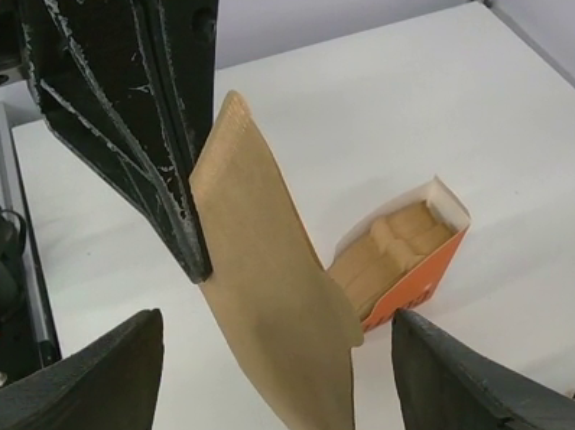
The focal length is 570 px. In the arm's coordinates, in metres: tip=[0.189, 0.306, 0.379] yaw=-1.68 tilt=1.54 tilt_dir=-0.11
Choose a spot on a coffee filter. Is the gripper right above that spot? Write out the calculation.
Coffee filter: at (280, 299)
Going straight down, the gripper lands at: (274, 322)
Error right in the image ~ 0.002 m
Error up in the image ~ 0.002 m
Image right, in the arm's axes = (cos(yaw), sin(yaw)) = (cos(-1.68), sin(-1.68)) = (-0.109, -0.994)
Image up, in the arm's axes = (-sin(yaw), cos(yaw)) = (0.994, -0.109)
Move = error right * image right + error up * image up = 0.002 * (-0.109, -0.994) + 0.002 * (0.994, -0.109) = (0.002, -0.002) m
Goal = tip + move = (0.189, 0.306) + (0.002, -0.002) = (0.191, 0.304) m
Distance to move = sqrt(0.002**2 + (-0.002)**2) = 0.003 m
Lined up (within 0.02 m)? 0.003 < 0.02, so yes
